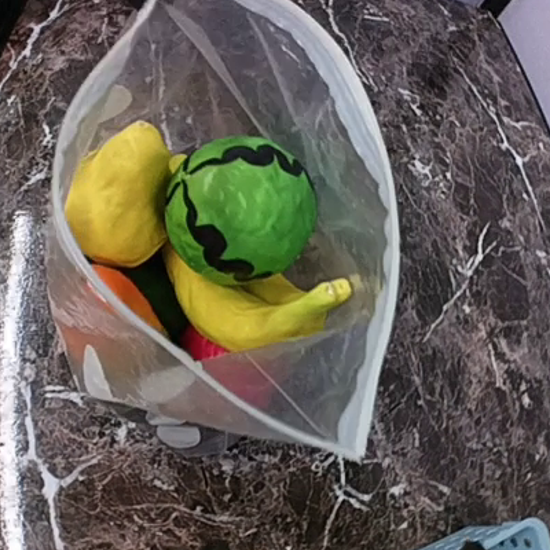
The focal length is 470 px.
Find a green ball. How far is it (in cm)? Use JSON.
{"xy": [241, 198], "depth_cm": 20.5}
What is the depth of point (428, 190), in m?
0.473
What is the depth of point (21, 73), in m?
0.353
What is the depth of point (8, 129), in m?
0.334
